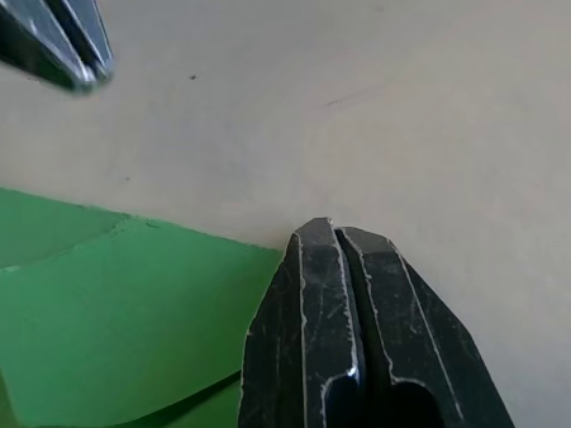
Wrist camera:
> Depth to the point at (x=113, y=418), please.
8.5 cm.
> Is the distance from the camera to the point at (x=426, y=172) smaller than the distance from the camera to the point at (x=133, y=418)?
No.
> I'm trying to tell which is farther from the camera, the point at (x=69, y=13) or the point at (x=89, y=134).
The point at (x=89, y=134).
